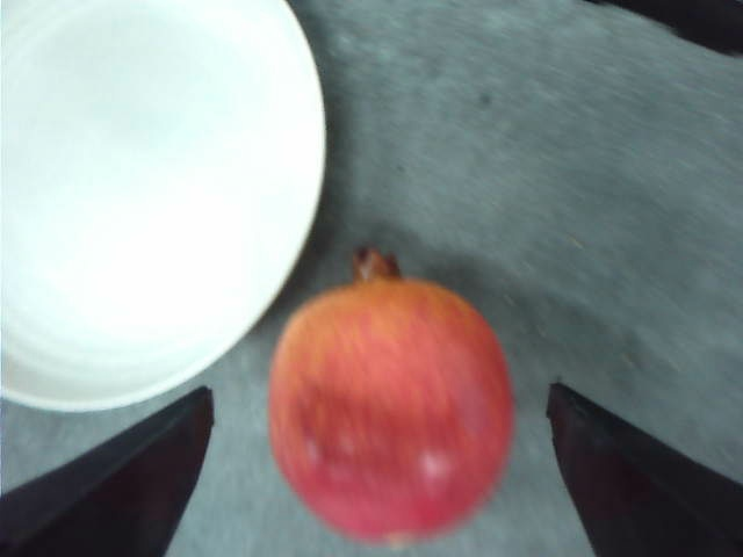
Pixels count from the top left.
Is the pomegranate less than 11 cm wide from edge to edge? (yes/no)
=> yes
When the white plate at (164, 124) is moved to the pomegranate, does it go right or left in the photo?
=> right
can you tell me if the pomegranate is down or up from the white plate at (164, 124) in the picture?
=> down
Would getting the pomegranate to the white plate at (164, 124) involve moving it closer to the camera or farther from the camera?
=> farther
